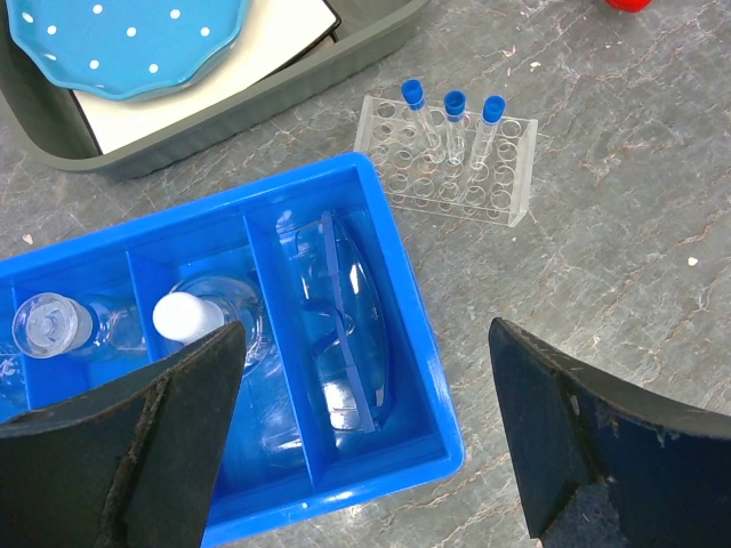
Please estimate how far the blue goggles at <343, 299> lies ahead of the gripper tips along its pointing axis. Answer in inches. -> around 4.5 in
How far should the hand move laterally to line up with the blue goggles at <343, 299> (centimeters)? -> left: 1.9 cm
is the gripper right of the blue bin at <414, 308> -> no
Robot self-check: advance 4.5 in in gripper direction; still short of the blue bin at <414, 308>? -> no
